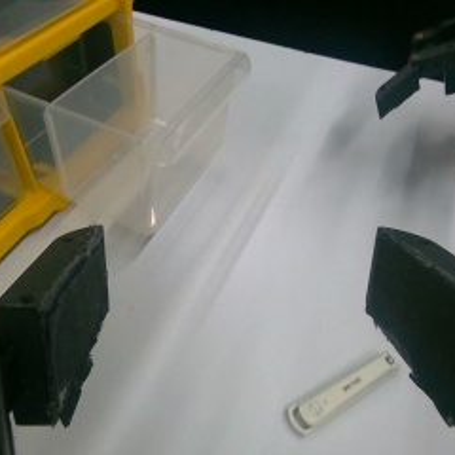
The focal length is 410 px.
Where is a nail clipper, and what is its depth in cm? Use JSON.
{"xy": [342, 393], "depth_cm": 22.1}
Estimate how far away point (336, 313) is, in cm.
26.5
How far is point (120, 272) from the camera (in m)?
0.280
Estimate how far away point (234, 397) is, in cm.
22.8
